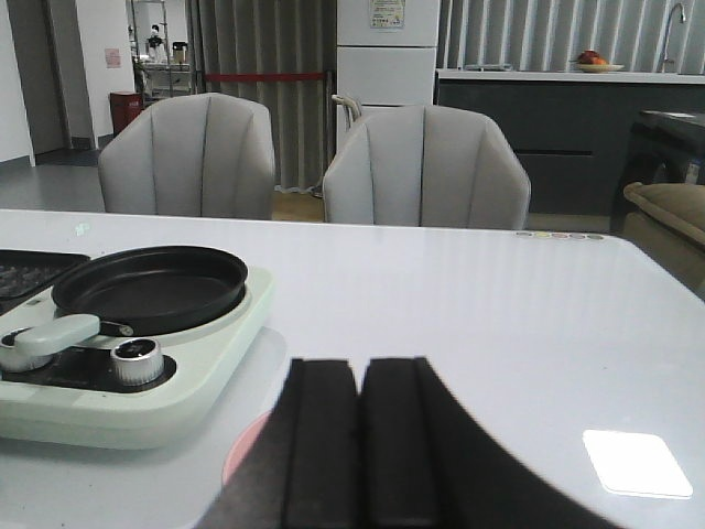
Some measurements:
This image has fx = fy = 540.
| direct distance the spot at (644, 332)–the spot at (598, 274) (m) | 0.165 |
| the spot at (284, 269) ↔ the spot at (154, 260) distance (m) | 0.195 |
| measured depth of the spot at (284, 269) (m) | 0.721 |
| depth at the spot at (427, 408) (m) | 0.089 |
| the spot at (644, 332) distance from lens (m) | 0.578 |
